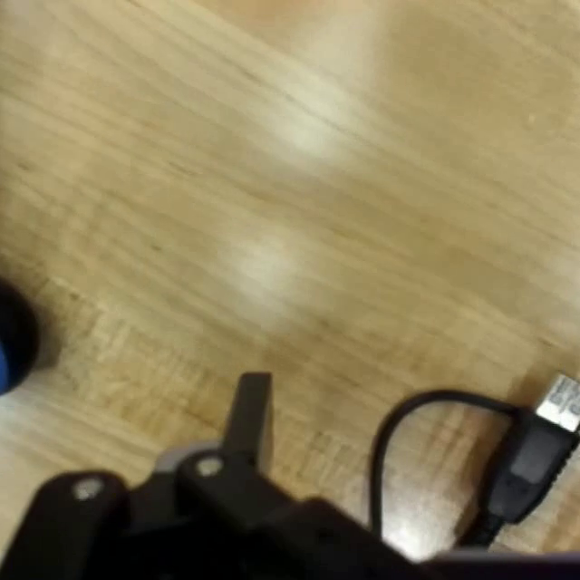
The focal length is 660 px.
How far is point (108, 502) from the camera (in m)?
0.102
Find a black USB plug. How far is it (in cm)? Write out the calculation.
Location: (540, 440)
Edges: (497, 449), (552, 483)
Apparent span = √((552 − 497)² + (483 − 449)²) = 65 px
True span ≈ 1.7 cm
Distance from the camera = focal length × true span ÷ apparent span = 660 × 1.7 ÷ 65 = 17.3 cm
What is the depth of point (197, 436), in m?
0.188
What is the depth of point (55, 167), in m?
0.175
